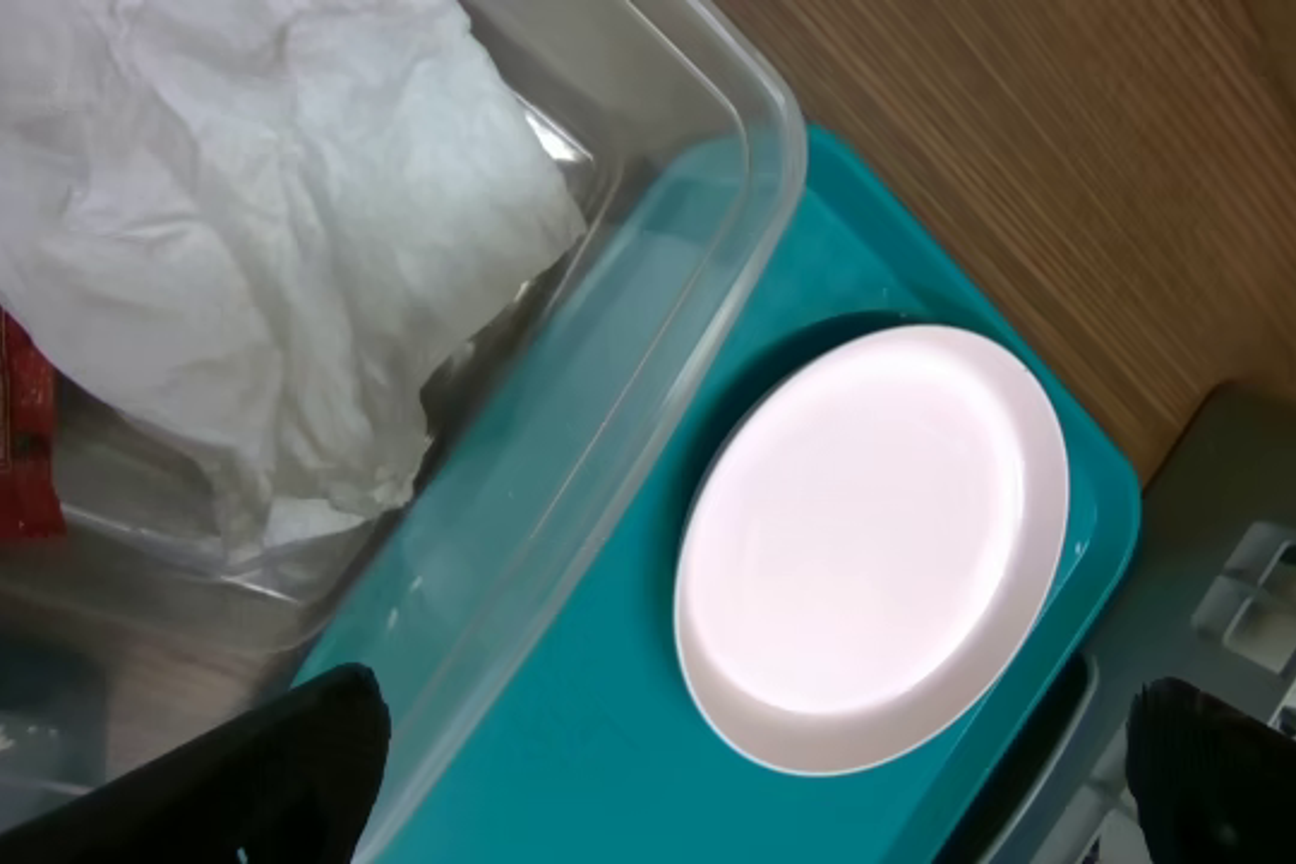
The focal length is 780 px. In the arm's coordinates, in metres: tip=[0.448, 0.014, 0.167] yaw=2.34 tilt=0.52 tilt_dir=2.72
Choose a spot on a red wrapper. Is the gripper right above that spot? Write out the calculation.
Red wrapper: pixel (30, 452)
Where the gripper would land: (500, 416)
Offset right in the image ≈ -0.100 m
Offset up in the image ≈ 0.010 m (measured parallel to the ground, though from here the point appears below the landing spot)
Image right, in the arm's axes = (cos(yaw), sin(yaw)) = (cos(2.34), sin(2.34)) = (-0.696, 0.718)
Image up, in the arm's axes = (-sin(yaw), cos(yaw)) = (-0.718, -0.696)
Move = offset right × image right + offset up × image up = -0.100 × (-0.696, 0.718) + 0.010 × (-0.718, -0.696) = (0.062, -0.079) m
New position = tip + move = (0.448, 0.014) + (0.062, -0.079) = (0.510, -0.065) m
Distance to move = √(0.062² + (-0.079)²) = 0.100 m
Lined up (within 0.02 m)? 0.100 ≥ 0.02, so no
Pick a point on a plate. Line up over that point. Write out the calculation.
Plate: pixel (879, 519)
Where the gripper would land: (500, 416)
Offset right in the image ≈ 0.146 m
Offset up in the image ≈ -0.061 m
Image right, in the arm's axes = (cos(yaw), sin(yaw)) = (cos(2.34), sin(2.34)) = (-0.696, 0.718)
Image up, in the arm's axes = (-sin(yaw), cos(yaw)) = (-0.718, -0.696)
Move = offset right × image right + offset up × image up = 0.146 × (-0.696, 0.718) + (-0.061) × (-0.718, -0.696) = (-0.058, 0.147) m
New position = tip + move = (0.448, 0.014) + (-0.058, 0.147) = (0.390, 0.161) m
Distance to move = √((-0.058)² + 0.147²) = 0.158 m
Lined up before the move (within 0.02 m)? 0.158 ≥ 0.02, so no
